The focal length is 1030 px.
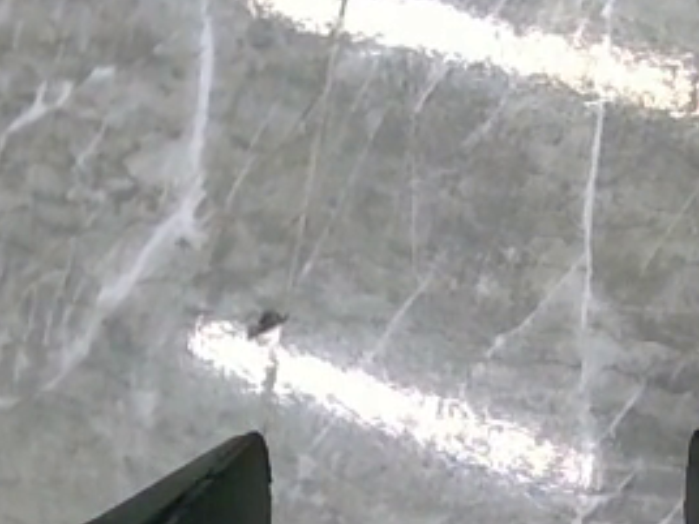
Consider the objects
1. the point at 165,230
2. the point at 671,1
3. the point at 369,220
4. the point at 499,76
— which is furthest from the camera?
the point at 165,230

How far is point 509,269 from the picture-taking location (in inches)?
9.89

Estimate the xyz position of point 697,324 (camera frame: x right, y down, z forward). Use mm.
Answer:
(81, 14, 231)

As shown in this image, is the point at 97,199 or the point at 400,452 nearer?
the point at 400,452

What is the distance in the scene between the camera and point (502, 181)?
0.819 feet

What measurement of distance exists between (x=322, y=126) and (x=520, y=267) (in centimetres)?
6.4

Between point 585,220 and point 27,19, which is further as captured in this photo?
point 27,19

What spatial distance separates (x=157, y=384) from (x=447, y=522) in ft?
0.310

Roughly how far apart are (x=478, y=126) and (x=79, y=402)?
15.1 cm

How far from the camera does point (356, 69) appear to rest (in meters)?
0.264

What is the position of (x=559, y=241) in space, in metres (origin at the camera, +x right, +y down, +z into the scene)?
(0.051, -0.005, 0.245)

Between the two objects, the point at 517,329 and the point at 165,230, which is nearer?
the point at 517,329

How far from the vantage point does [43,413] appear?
0.326m

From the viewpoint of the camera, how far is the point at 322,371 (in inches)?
11.00

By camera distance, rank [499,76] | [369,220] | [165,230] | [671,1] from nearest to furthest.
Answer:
[671,1] → [499,76] → [369,220] → [165,230]

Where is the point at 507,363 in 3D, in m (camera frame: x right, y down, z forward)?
(0.040, 0.026, 0.254)

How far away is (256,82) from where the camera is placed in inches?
10.94

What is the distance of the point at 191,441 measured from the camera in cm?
30.2

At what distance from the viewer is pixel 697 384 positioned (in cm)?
23.3

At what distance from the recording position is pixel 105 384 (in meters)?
0.313

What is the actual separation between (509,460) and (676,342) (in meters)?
0.053

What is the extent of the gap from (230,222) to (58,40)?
0.073 m

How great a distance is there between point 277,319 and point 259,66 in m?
0.067
